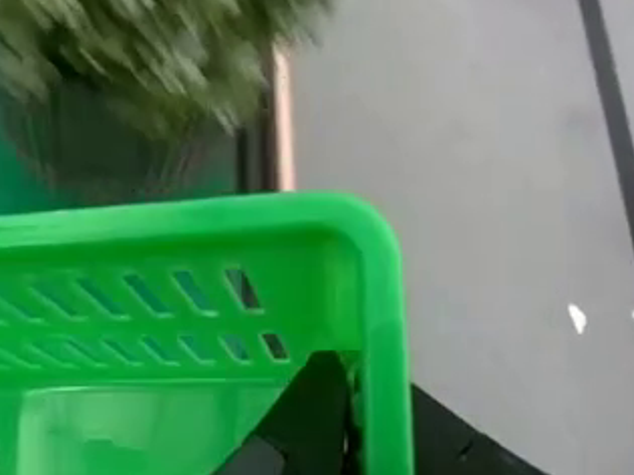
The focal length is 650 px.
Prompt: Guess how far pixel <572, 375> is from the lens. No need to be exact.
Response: 5 ft

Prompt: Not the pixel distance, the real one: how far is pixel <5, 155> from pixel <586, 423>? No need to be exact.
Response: 4 ft

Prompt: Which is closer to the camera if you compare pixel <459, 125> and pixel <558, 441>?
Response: Pixel <558, 441>

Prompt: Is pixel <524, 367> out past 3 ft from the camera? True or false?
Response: True

